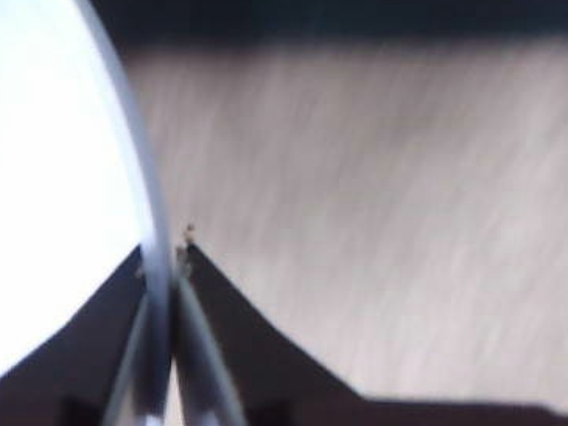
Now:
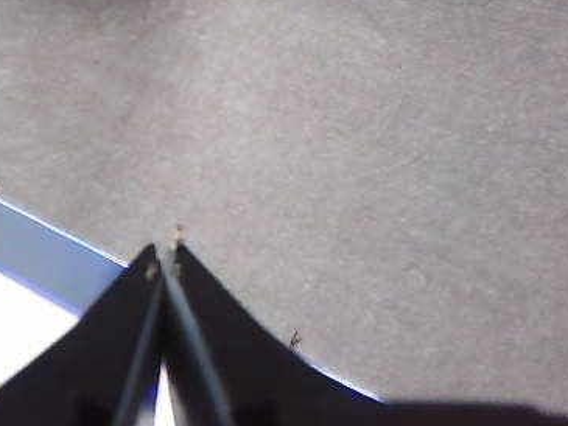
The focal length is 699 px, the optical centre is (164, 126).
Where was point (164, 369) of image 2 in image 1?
on the gripper
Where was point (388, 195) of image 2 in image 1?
out of view
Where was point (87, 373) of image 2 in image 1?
on the gripper
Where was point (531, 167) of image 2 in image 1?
out of view
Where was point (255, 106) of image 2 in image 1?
hidden
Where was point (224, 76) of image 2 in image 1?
hidden
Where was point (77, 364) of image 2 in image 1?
on the gripper
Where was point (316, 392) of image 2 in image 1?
on the gripper
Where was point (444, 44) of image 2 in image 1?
[350, 254]
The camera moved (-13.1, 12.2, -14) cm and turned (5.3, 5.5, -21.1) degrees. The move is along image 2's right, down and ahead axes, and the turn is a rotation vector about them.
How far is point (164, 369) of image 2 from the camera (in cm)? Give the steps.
Match in image 1: it moves with the camera, so can't triangulate
Estimated depth ≈ 11.9 cm
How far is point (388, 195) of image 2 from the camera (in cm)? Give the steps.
Match in image 1: out of view, so can't triangulate
Estimated depth ≈ 36.1 cm
